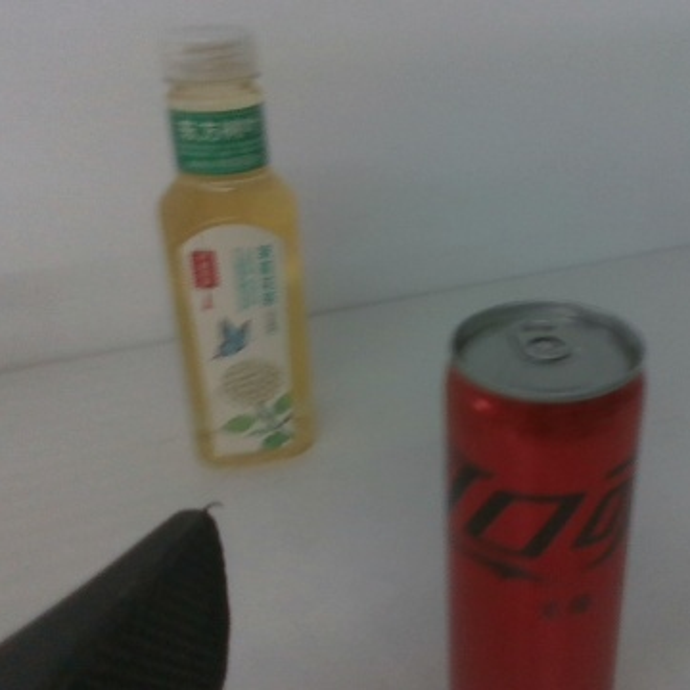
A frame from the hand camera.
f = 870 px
Looking down the gripper's axis, the fingertips are behind the bottle at (225, 202) by 0.282 m.
The forward offset of the green label at (217, 137) from the gripper's fingertips along the gripper's pointing direction is 0.284 m.
In my own camera frame, to point at the green label at (217, 137) I have to go up.
Compared with the jaws, the bottle at (225, 202) is off to the left.
Right now, the can at (545, 380) is 0.121 m from the gripper tips.
With respect to the gripper tips, the lateral displacement of the green label at (217, 137) is 0.108 m left.
